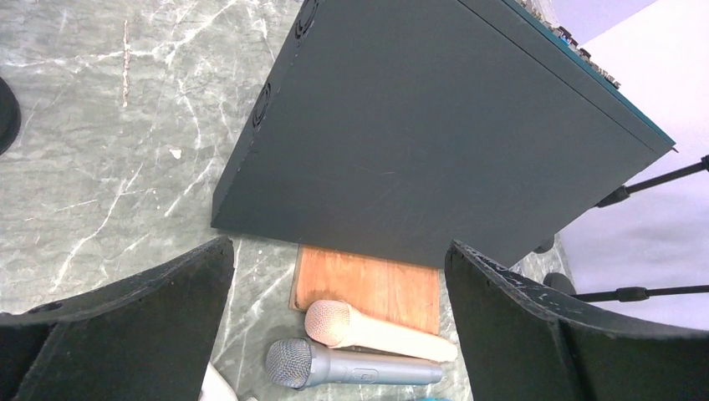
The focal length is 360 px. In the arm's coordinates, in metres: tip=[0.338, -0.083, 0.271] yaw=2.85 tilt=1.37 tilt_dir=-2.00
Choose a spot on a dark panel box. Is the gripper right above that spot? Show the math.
Dark panel box: pixel (436, 142)
Spot straight below the gripper: (195, 313)
Error right in the image ≈ 0.139 m
Error up in the image ≈ 0.141 m
Image right, in the arm's axes = (cos(yaw), sin(yaw)) = (cos(2.85), sin(2.85)) = (-0.958, 0.287)
Image up, in the arm's axes = (-sin(yaw), cos(yaw)) = (-0.287, -0.958)
Move = error right × image right + error up × image up = 0.139 × (-0.958, 0.287) + 0.141 × (-0.287, -0.958) = (-0.174, -0.095) m
Target = tip + move = (0.338, -0.083) + (-0.174, -0.095) = (0.164, -0.178) m
Distance to move = √((-0.174)² + (-0.095)²) = 0.198 m
Lined up (within 0.02 m)? 0.198 ≥ 0.02, so no
